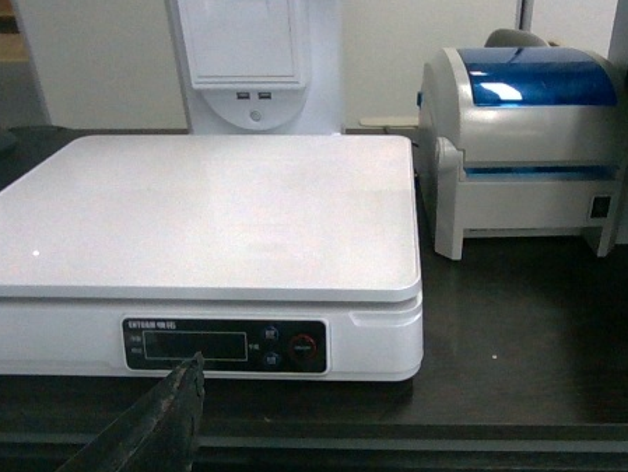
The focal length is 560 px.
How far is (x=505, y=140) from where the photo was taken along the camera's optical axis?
0.471 metres

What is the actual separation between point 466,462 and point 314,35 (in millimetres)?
453

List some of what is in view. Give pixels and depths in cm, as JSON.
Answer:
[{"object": "grey label printer", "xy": [527, 146], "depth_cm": 47.1}]

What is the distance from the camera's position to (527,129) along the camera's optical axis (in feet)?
1.531

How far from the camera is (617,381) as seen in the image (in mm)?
383

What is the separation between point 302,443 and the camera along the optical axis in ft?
1.237

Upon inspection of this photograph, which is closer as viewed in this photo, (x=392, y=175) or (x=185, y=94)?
(x=392, y=175)

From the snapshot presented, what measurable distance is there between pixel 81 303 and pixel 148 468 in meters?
0.324

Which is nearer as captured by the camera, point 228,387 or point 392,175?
point 228,387

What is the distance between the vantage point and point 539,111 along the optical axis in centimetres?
46.5

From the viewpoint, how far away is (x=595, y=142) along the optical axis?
464 mm

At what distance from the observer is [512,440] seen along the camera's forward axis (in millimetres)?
364

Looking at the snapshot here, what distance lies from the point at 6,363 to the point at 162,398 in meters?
0.371

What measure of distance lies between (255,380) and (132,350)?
84 millimetres

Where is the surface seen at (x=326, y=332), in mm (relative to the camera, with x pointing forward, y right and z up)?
(361, 9, -62)

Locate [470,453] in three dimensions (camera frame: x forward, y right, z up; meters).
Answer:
(0.373, 0.106, -0.148)

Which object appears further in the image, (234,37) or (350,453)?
(234,37)

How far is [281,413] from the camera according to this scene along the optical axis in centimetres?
37.9
